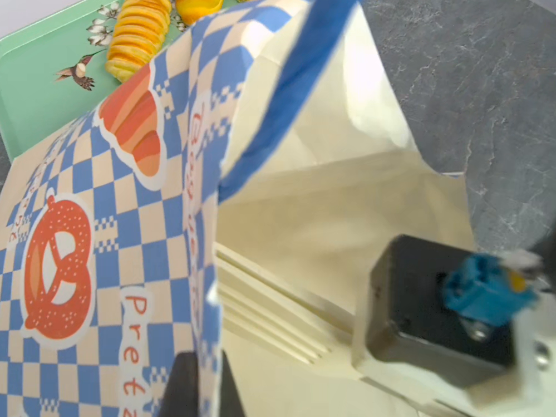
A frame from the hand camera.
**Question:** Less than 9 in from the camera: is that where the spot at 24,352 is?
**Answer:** yes

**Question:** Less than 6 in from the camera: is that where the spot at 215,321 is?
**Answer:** yes

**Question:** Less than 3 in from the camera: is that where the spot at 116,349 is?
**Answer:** no

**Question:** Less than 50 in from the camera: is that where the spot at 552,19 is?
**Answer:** yes

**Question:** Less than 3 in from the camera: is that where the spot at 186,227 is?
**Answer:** no

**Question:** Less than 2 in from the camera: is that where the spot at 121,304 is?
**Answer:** no

